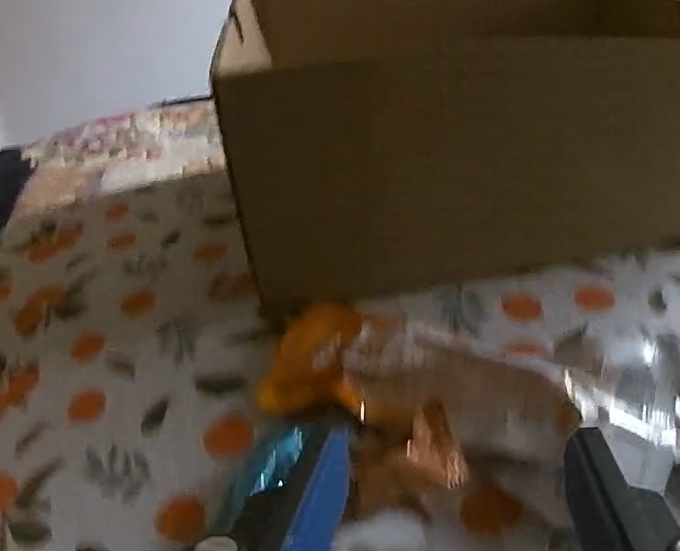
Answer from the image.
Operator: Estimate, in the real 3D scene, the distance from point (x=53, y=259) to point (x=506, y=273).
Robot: 0.283 meters
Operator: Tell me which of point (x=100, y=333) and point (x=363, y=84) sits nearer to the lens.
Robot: Point (x=363, y=84)
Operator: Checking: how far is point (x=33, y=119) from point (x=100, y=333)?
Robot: 2.035 meters
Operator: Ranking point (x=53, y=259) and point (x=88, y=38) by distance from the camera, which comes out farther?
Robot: Point (x=88, y=38)
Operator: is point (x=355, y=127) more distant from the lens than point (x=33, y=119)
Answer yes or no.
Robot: No
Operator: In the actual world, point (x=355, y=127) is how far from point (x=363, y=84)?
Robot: 0.018 meters
